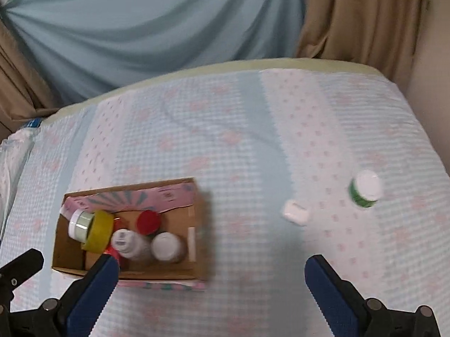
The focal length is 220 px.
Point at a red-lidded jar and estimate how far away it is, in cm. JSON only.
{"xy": [148, 222], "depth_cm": 40.2}
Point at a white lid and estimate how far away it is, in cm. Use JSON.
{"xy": [365, 188], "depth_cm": 33.0}
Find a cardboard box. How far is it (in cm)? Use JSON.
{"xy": [198, 232], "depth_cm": 34.6}
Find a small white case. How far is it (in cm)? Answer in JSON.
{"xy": [296, 213], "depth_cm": 38.2}
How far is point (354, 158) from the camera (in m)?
0.41
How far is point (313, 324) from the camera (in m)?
0.29
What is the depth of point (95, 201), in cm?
41.4
